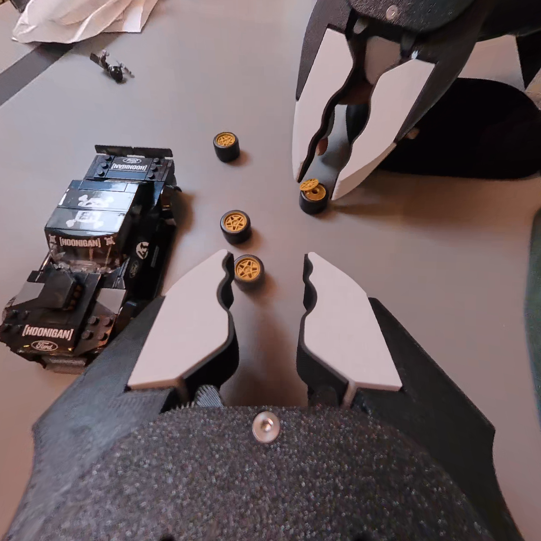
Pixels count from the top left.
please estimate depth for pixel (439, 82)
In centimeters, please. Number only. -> 13.1
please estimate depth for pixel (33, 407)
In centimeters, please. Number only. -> 13.8
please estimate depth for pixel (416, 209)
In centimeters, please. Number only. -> 19.7
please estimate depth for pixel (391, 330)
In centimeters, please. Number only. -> 7.8
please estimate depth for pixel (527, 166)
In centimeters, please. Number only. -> 20.2
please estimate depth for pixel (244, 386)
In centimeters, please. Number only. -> 14.2
